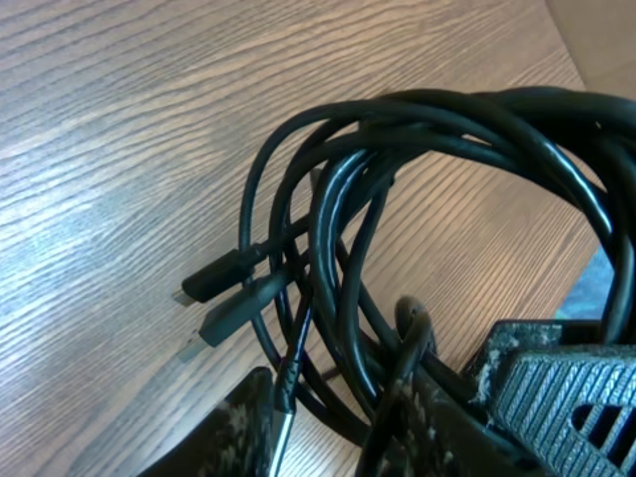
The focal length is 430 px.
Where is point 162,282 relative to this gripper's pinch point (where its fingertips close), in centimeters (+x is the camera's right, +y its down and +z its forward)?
(-11.4, -0.3, 21.4)

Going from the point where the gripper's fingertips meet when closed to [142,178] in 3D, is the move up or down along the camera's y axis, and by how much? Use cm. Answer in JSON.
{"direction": "up", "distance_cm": 7.6}

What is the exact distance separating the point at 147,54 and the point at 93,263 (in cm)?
15.7

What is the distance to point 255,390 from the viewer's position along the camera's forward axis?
0.081 metres

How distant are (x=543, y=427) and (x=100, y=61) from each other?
13.37 inches

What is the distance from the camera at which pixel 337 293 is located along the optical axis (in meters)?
0.118

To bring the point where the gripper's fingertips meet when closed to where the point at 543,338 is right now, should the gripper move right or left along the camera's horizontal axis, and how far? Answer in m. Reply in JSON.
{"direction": "right", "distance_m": 0.045}

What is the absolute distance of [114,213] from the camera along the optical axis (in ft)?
0.986

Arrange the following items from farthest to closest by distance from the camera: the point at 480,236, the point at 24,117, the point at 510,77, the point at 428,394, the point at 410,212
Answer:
1. the point at 510,77
2. the point at 480,236
3. the point at 410,212
4. the point at 24,117
5. the point at 428,394

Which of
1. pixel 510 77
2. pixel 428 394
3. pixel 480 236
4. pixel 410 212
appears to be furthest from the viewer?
pixel 510 77

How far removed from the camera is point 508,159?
97 millimetres

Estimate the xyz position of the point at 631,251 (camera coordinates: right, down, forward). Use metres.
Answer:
(0.068, 0.003, 0.088)

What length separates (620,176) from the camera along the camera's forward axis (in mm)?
88

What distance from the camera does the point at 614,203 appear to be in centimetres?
9.0

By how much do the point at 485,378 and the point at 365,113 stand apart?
71 millimetres

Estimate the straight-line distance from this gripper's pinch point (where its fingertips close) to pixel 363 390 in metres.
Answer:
0.019

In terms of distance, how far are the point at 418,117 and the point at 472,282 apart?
386 mm

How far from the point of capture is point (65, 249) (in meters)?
0.285

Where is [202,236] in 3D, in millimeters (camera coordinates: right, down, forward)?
(-85, -1, 326)

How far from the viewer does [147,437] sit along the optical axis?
293 mm

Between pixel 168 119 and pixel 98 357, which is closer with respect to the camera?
pixel 98 357

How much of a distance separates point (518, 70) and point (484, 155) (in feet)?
1.743

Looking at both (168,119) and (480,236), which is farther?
(480,236)

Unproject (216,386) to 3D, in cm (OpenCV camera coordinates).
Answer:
(-7.3, 10.8, 31.8)

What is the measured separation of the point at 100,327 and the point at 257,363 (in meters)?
0.113

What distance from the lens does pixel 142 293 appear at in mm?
302

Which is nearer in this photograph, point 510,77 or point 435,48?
point 435,48
